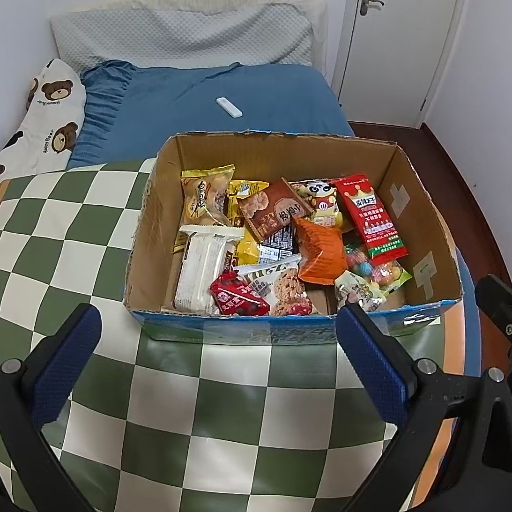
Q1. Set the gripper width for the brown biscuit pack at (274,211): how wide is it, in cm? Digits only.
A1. 5.5

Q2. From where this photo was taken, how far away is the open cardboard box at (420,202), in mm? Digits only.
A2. 300

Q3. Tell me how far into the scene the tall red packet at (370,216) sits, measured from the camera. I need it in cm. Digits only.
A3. 33.8

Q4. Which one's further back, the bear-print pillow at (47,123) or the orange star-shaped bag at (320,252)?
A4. bear-print pillow

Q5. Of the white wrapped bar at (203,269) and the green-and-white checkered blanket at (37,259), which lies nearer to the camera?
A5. white wrapped bar

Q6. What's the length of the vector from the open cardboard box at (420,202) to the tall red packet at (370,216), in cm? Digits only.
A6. 7.3

